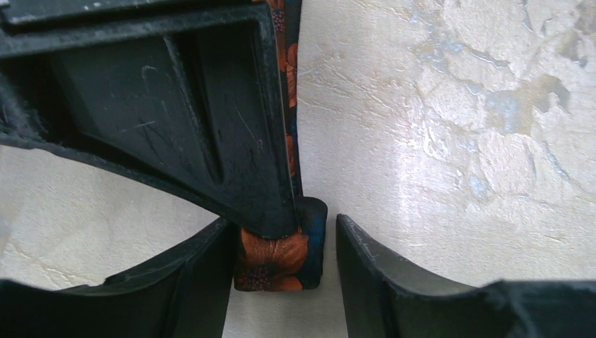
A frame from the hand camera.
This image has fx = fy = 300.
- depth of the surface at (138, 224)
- 6.1 in
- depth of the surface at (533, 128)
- 6.4 in
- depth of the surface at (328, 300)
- 5.9 in
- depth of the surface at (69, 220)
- 6.1 in
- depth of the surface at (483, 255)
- 6.0 in
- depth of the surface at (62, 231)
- 6.1 in
